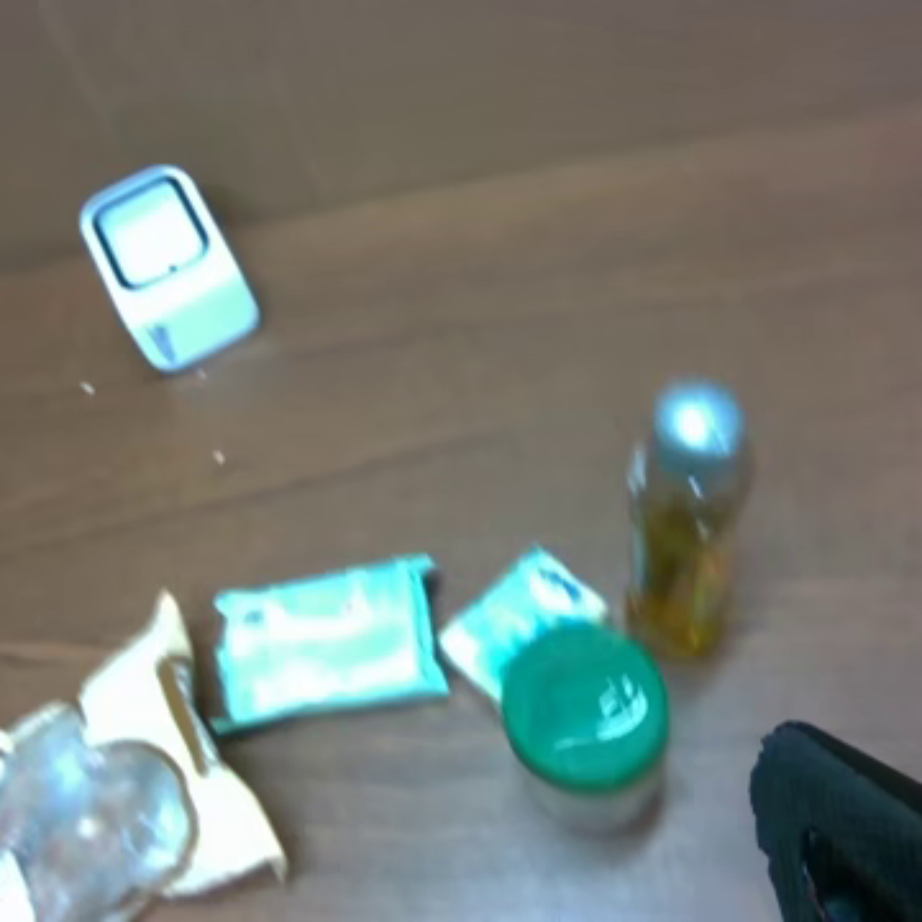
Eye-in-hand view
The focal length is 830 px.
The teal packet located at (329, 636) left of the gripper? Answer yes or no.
yes
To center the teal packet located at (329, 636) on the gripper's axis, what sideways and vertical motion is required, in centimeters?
Go 1.8 cm to the left and 19.7 cm down.
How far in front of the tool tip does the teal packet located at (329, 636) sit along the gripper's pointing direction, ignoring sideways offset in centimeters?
Estimated 28.9 cm.
